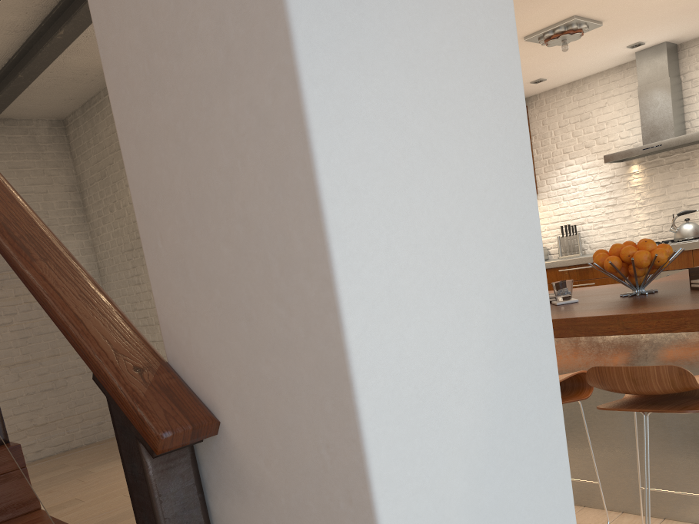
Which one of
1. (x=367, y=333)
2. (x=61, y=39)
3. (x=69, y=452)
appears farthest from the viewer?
(x=61, y=39)

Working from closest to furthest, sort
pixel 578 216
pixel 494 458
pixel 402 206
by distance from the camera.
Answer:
1. pixel 402 206
2. pixel 494 458
3. pixel 578 216

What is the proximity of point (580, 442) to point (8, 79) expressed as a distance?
4674 mm

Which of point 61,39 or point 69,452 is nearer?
point 69,452

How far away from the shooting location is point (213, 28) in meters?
0.88

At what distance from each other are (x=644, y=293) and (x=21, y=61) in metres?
4.37

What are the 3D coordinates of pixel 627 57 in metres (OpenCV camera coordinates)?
(2.80, -2.02, 7.24)

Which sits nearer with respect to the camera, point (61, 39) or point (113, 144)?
point (61, 39)

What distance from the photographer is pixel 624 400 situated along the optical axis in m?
2.37

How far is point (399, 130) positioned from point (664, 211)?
7193 millimetres

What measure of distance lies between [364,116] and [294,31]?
0.40ft

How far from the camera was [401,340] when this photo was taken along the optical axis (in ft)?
2.74

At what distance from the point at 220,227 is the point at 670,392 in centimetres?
173

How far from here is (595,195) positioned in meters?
7.81

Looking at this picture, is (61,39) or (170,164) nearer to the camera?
(170,164)

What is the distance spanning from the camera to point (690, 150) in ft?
23.2

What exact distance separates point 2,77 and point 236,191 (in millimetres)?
5078

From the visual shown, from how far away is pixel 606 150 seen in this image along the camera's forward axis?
303 inches

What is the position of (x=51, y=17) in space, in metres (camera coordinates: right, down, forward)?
(-1.81, -1.46, 4.40)

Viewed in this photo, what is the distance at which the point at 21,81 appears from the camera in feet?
16.4

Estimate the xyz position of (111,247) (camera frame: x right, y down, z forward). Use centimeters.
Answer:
(-220, -12, 630)

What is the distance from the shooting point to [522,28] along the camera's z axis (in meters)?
5.63

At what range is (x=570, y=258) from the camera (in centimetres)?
753
